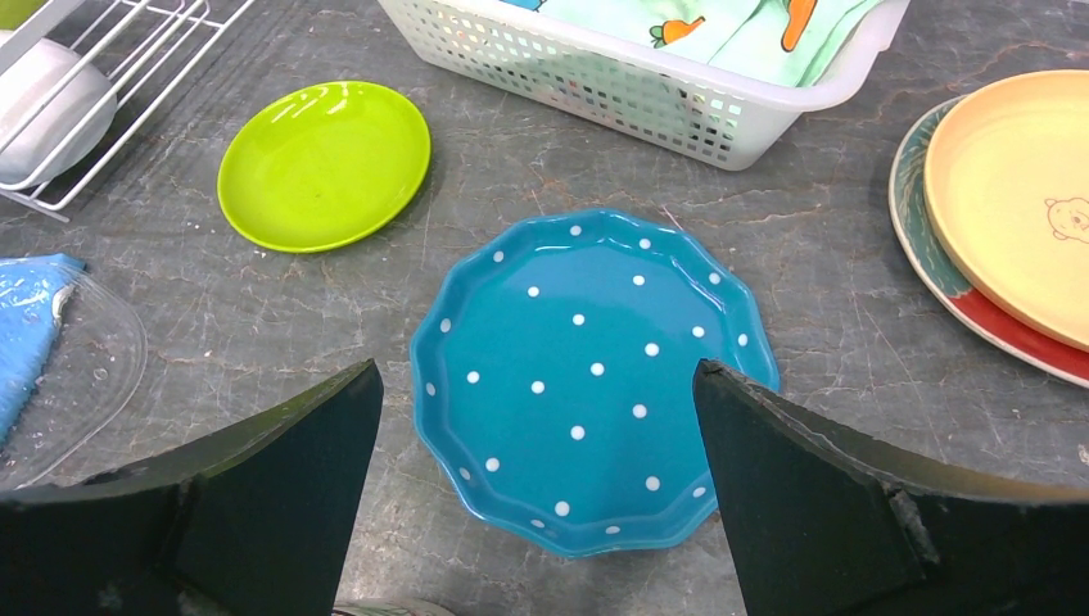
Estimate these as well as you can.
[request] If the white bowl at (35, 73) were pushed to the left in the image, would it end up nearer the photo's centre?
[reply] No
[request] Would you need to add to the white bowl at (35, 73)'s x-coordinate to reach the centre's x?
[reply] Yes
